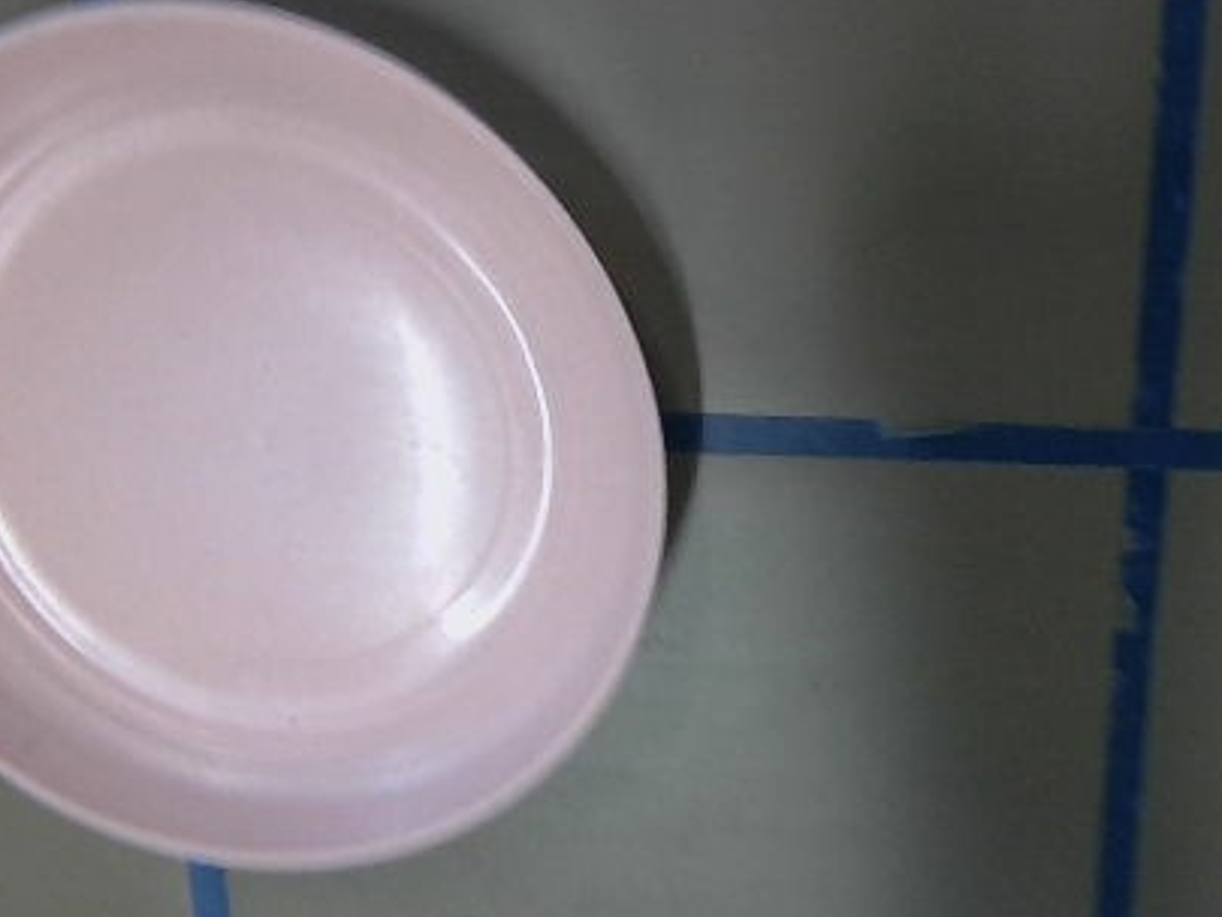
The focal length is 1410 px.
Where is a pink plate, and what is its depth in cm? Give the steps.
Position in the image: (245, 456)
Edges: (241, 4), (241, 864)
Size in the image = 864 − 4 = 860 px
True size ≈ 22.3 cm
Depth = focal length × true size / size in the image = 1410 × 22.3 / 860 = 36.6 cm
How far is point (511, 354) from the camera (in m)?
0.36
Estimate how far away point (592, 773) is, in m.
0.41
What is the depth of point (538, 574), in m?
0.37
